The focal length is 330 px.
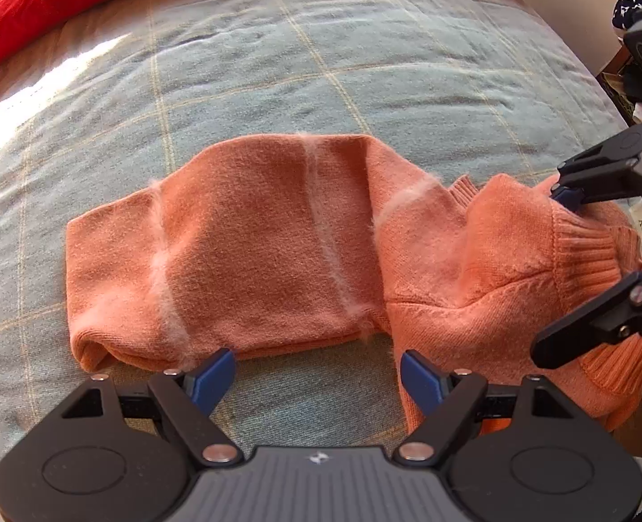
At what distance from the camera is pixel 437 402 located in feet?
0.329

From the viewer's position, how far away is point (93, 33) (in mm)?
287

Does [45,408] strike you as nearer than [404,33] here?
Yes

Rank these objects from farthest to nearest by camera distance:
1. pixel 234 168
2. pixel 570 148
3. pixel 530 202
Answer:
1. pixel 570 148
2. pixel 234 168
3. pixel 530 202

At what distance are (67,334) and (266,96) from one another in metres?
0.255

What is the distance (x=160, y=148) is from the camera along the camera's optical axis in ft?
0.788

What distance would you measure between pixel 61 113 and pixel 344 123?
29.4 centimetres

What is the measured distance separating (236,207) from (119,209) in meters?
0.091

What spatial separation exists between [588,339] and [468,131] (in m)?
0.244

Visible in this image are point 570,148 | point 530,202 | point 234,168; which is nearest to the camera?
point 530,202

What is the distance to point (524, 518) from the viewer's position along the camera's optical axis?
1.32 inches

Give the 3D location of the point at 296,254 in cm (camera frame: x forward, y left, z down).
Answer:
(21.0, 1.6, -0.4)

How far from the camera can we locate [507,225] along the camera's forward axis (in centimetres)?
16.1

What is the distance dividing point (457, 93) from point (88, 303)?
14.63 inches

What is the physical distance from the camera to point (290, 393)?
0.655ft

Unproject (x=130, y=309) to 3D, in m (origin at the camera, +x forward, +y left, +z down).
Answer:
(0.168, 0.109, 0.027)

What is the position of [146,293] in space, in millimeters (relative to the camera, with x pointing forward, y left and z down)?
(173, 100, 18)

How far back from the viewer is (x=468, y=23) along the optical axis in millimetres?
363

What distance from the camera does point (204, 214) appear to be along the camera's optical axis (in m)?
0.182

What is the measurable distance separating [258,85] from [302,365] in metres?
0.241

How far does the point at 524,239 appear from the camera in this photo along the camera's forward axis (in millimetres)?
153

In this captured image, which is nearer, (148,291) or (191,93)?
(148,291)

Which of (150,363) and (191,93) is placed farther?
(191,93)
